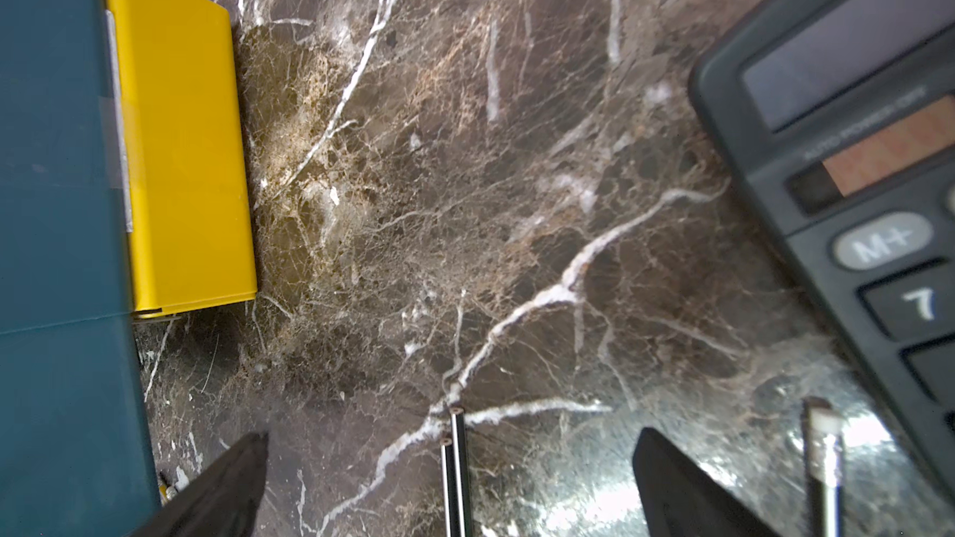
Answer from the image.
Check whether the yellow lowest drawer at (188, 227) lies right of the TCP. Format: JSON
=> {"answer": false}
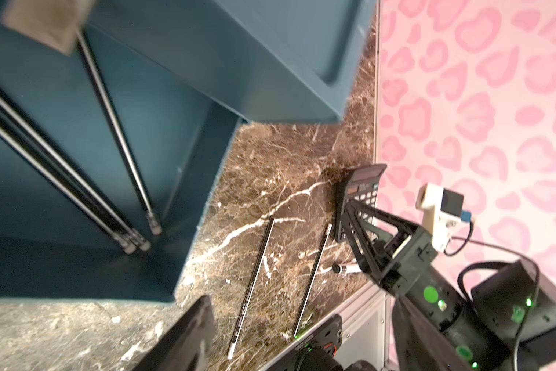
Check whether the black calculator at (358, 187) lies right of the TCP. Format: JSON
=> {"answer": true}
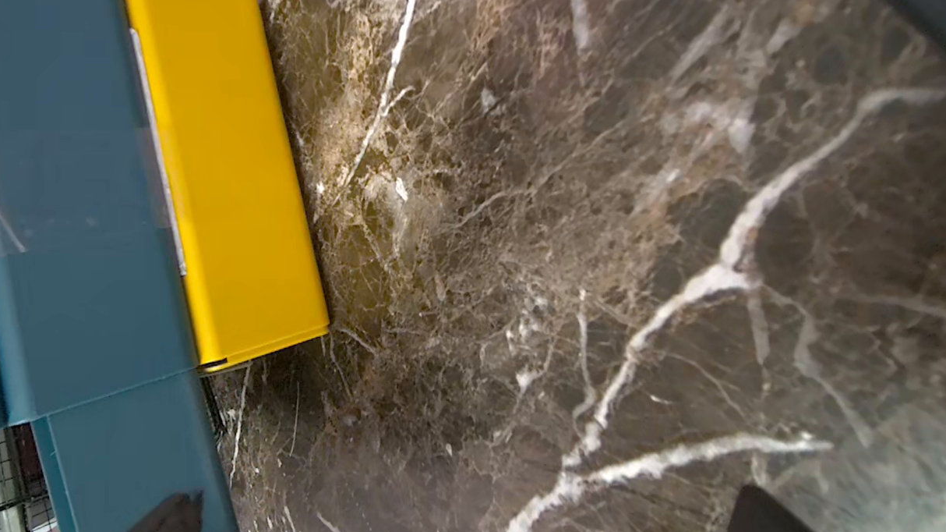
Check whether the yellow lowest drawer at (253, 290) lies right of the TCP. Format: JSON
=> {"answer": false}
